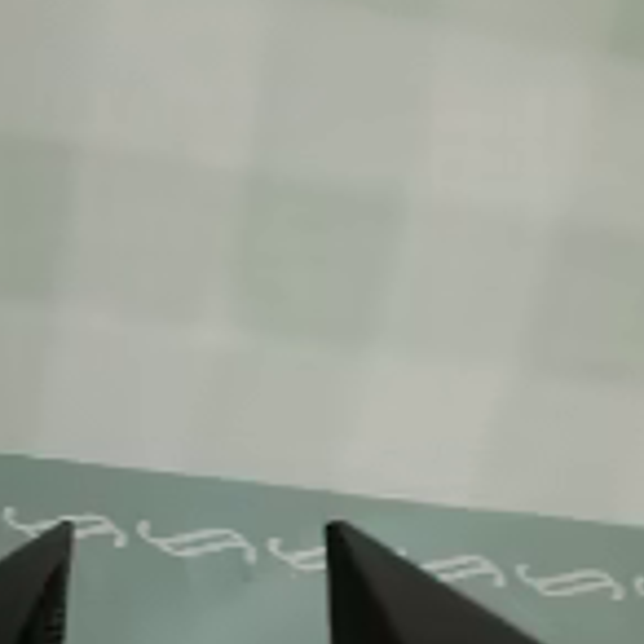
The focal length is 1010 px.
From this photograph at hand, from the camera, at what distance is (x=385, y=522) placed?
0.940 feet

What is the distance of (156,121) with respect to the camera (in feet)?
0.818

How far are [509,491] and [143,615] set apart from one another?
0.356ft

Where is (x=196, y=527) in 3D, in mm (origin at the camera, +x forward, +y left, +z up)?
(276, 35, -57)

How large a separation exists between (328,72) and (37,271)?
8.9 centimetres

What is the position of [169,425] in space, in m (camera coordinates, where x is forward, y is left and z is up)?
(0.269, 0.041, -0.028)

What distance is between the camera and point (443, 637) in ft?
0.469

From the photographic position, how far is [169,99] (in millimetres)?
249

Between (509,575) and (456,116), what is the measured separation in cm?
13.0

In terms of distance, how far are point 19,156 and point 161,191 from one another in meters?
0.036

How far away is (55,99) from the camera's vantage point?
243 millimetres

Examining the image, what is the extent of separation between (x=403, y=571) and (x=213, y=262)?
116 millimetres

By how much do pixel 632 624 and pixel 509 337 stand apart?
0.097 m

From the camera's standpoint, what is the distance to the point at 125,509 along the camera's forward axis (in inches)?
10.66

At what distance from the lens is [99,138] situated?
0.247 m

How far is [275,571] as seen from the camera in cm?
28.3

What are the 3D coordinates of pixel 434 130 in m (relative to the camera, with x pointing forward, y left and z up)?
(0.265, -0.028, 0.049)

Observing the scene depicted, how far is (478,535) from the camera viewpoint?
293mm
